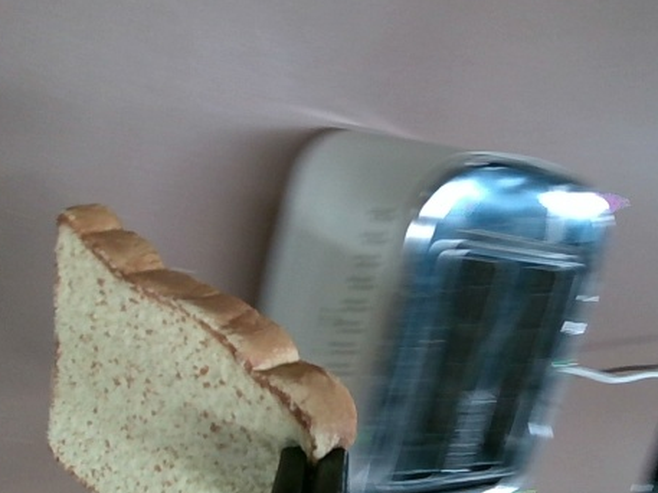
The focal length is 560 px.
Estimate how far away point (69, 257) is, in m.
0.189
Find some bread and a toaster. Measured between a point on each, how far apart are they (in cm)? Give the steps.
Bread: pixel (182, 391), depth ≈ 17.4 cm
Toaster: pixel (431, 273), depth ≈ 28.3 cm
Difference in the image plane ≈ 10.1 cm
Depth difference = 28.3 − 17.4 = 10.9 cm
Straight-line distance = √(difference in the image plane² + depth difference²) = √(10.1² + 10.9²) = 14.9 cm
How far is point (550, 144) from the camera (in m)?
0.538
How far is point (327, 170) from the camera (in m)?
0.382
